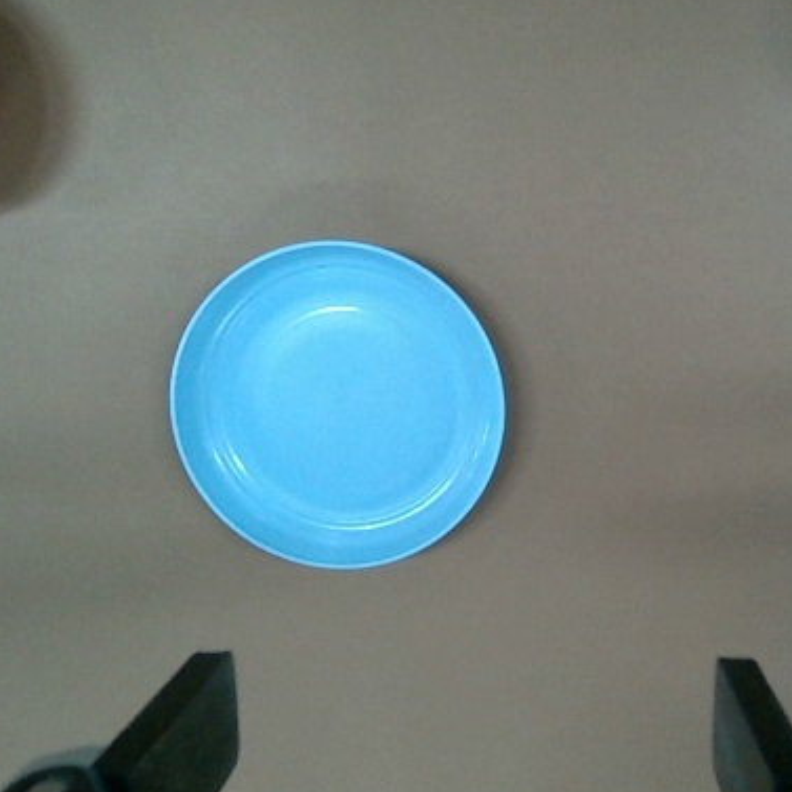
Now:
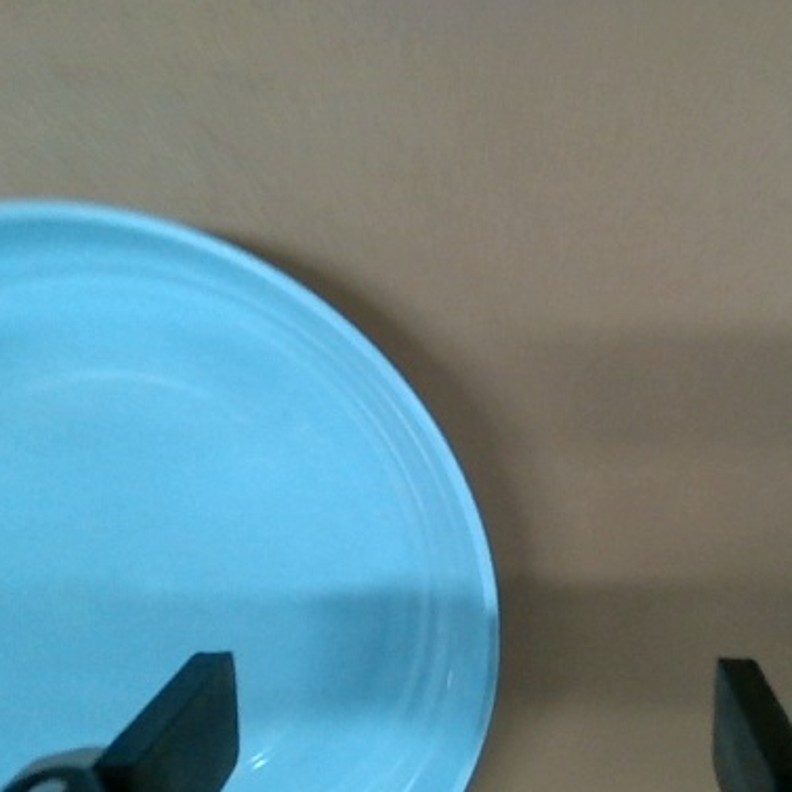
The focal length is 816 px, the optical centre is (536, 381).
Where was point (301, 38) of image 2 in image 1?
[408, 169]
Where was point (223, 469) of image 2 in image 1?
[384, 347]
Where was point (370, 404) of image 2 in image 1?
[445, 314]
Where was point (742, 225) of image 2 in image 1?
[591, 232]
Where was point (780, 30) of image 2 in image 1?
[599, 153]
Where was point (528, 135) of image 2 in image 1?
[501, 201]
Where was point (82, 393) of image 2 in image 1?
[325, 318]
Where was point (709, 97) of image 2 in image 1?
[573, 181]
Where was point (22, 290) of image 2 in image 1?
[302, 277]
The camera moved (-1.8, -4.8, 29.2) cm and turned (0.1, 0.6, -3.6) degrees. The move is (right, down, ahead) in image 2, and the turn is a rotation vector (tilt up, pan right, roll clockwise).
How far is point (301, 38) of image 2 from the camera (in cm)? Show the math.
In image 1: (408, 169)
Lens distortion: small
Corrected for the turn = (408, 169) rotated by (-0.1, -0.6, 3.6) degrees = (413, 162)
Parallax in y = 162 - 38 = 124 px
Pixels from centre = 162 - 381 = -219 px
Depth = (focal length × move down - pixels from centre × move ahead) / parallax = (816 × (-4.8) - (-219) × 29.2) / 124 = (-3916.8 - (-6394.8)) / 124 = 2478 / 124 = 20.0 cm
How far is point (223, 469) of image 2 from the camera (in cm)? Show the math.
In image 1: (384, 347)
Lens distortion: small
Corrected for the turn = (384, 347) rotated by (-0.1, -0.6, 3.6) degrees = (378, 339)
Parallax in x = 378 - 223 = 155 px
Pixels from centre = 378 - 536 = -158 px
Depth = (focal length × move right - pixels from centre × move ahead) / parallax = (816 × (-1.8) - (-158) × 29.2) / 155 = (-1468.8 - (-4613.6)) / 155 = 3144.8 / 155 = 20.3 cm
